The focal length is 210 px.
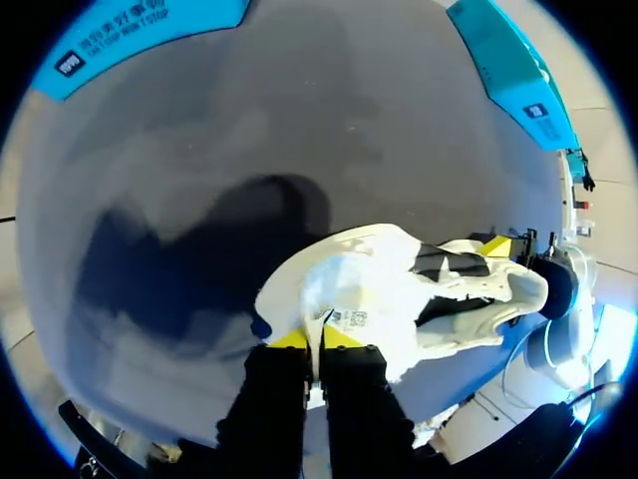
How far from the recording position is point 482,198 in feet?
0.735

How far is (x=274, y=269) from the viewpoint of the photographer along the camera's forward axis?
0.180 metres

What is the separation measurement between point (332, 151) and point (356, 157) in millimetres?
23

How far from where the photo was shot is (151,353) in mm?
161

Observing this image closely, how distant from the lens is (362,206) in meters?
0.189

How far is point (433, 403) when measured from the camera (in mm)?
270

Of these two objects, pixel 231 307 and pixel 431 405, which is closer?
pixel 231 307

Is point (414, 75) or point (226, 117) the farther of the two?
point (414, 75)

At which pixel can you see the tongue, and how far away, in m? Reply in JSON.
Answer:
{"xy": [315, 344], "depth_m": 0.098}

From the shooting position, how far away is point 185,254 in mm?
162

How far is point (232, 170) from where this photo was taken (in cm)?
16.2

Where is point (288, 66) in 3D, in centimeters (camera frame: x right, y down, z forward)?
(-2.9, -18.0, 15.5)

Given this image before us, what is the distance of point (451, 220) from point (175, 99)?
1.086 ft

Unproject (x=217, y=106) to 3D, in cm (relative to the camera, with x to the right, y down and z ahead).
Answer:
(-9.2, -12.8, 14.9)

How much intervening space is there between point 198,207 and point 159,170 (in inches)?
2.29

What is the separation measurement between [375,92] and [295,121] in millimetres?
97

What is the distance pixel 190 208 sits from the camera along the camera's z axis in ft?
0.517

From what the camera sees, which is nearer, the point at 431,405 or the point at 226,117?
the point at 226,117
